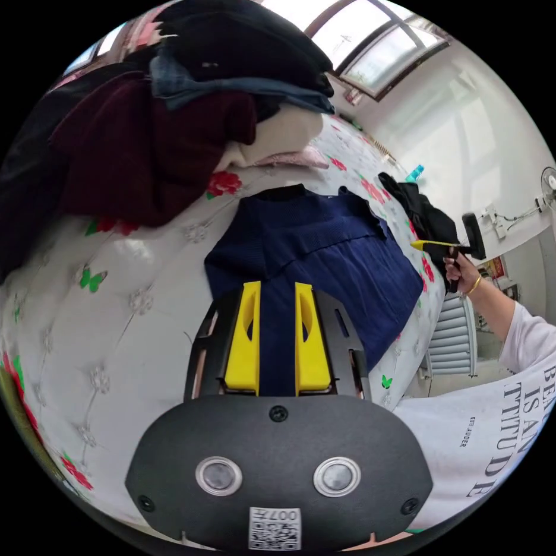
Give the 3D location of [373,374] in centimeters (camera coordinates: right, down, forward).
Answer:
(21.9, 22.0, 30.8)

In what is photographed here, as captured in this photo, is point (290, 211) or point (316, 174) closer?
point (290, 211)

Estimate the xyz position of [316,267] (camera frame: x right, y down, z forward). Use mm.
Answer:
(77, -22, 330)

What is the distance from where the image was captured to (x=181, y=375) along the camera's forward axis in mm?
193

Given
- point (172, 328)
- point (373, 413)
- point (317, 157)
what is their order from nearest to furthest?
point (373, 413) < point (172, 328) < point (317, 157)

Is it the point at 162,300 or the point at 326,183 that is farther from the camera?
the point at 326,183

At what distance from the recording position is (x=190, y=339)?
0.22 metres

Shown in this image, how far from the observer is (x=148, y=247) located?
0.770 feet

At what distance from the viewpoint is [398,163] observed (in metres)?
1.46

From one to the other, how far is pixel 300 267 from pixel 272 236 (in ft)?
0.26

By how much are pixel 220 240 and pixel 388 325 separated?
0.42 m

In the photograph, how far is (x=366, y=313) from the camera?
13.36 inches

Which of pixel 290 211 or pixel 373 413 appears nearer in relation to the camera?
pixel 373 413

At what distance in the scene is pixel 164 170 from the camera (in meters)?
0.23

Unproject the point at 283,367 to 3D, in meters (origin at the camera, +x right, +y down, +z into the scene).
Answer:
(0.008, 0.138, 0.235)

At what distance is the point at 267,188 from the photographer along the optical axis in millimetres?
388

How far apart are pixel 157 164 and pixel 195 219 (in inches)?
5.28

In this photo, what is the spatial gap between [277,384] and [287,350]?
57mm

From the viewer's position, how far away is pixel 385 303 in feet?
1.21

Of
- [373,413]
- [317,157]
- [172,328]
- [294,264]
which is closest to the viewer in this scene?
[373,413]

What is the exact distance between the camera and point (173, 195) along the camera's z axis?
0.25 meters

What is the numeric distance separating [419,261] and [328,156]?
2.239 ft

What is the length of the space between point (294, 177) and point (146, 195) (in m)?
0.39
